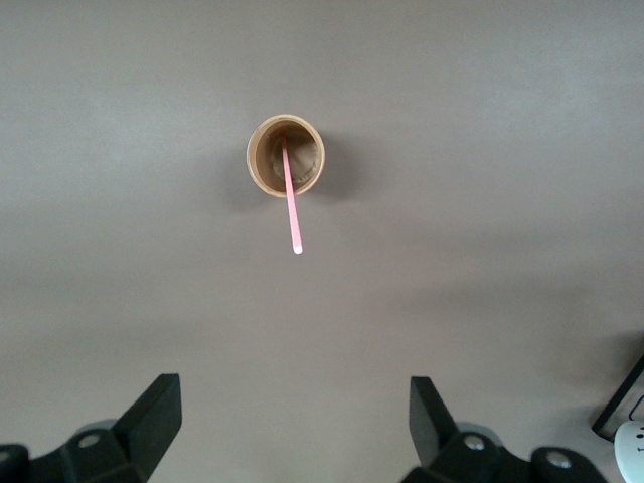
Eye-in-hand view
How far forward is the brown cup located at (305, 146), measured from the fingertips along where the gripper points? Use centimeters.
36.4

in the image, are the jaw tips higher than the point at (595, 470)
yes

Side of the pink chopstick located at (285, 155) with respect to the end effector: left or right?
left

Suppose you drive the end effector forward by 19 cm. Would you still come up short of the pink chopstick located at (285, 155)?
yes

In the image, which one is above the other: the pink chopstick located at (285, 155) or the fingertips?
the pink chopstick located at (285, 155)

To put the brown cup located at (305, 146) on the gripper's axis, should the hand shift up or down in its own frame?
up

